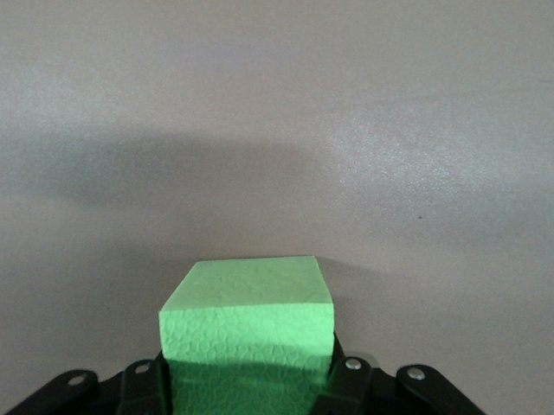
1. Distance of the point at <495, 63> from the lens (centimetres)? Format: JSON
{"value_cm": 15.9}
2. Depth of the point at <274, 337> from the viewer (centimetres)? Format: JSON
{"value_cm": 11.2}
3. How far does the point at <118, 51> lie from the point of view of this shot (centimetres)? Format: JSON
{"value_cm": 16.2}
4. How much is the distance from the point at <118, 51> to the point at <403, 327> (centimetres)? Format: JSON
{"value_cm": 20.2}
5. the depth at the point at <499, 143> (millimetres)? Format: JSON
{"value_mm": 164}
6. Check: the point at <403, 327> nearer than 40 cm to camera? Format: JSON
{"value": true}
